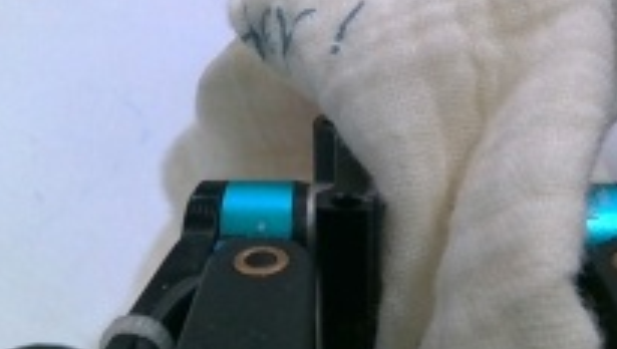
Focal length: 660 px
whats closer to the camera point <155, 88> or point <471, 329>
[A] point <471, 329> [B] point <155, 88>
[A]
Along the viewing direction, how far away is point <377, 296>?
[A] 42 mm [B] 87 mm
[B]
Report the depth value at point <582, 19>.
[A] 39 mm [B] 81 mm [C] 168 mm
[B]
distance camera point <461, 43>
[A] 40 mm [B] 86 mm
[B]
How far apart are point <471, 329> and point <380, 293> in real space, point to point?
18 mm
Depth of point <531, 194> from the viewer?
[A] 72 mm [B] 45 mm
[A]
From where this photo was taken, how far away is point <380, 293>?
[A] 87 mm [B] 44 mm [C] 174 mm
[A]
